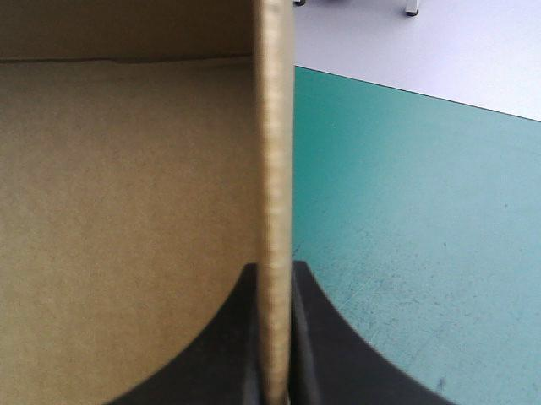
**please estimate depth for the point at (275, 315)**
roughly 3.2 inches

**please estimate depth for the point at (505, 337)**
roughly 16.4 inches

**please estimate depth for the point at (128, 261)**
roughly 7.2 inches

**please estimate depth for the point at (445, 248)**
roughly 18.7 inches

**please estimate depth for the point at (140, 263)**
roughly 7.1 inches

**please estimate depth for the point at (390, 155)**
roughly 22.1 inches

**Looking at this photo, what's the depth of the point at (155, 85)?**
roughly 7.1 inches

